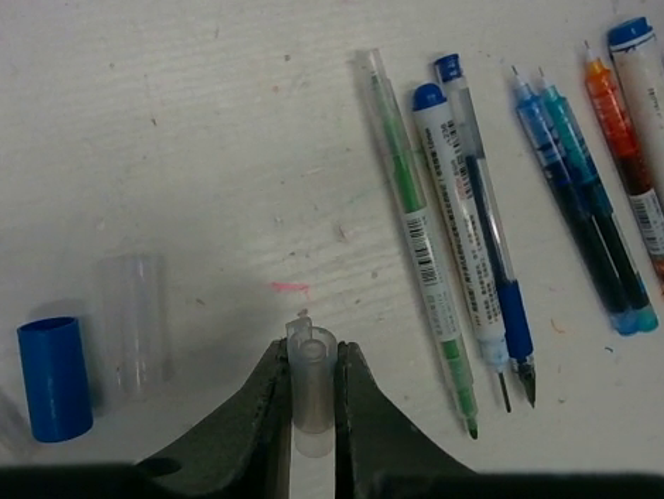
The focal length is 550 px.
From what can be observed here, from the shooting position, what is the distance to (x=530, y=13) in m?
0.196

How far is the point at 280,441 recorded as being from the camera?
9.7 cm

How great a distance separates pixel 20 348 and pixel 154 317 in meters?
0.035

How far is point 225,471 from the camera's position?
2.68 inches

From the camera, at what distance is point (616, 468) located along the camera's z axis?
0.241 meters

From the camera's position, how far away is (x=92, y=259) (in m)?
0.156

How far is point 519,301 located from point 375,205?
0.066 metres

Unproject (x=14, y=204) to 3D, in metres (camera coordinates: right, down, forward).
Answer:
(-0.084, -0.012, 0.148)

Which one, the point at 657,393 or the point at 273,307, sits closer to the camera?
the point at 273,307

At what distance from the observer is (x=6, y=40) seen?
14.4 centimetres

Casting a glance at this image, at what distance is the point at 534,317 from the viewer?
0.214 m

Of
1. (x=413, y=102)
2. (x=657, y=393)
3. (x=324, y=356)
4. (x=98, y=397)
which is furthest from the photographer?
(x=657, y=393)

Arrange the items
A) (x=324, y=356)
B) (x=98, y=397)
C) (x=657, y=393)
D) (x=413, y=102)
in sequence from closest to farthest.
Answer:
1. (x=324, y=356)
2. (x=98, y=397)
3. (x=413, y=102)
4. (x=657, y=393)

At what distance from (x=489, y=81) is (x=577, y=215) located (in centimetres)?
6.1

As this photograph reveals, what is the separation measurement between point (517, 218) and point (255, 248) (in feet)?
0.329

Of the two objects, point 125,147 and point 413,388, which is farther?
point 413,388

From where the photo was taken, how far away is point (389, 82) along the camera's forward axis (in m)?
0.176

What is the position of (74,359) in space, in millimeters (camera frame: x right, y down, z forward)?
(-69, 30, 149)

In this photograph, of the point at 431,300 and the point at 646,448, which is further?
the point at 646,448

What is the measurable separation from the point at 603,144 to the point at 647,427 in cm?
13.3

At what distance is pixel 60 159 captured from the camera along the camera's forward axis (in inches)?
5.94

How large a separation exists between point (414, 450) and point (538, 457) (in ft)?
0.573

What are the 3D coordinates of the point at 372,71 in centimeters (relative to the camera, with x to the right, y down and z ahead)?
(1.3, -5.6, 17.5)
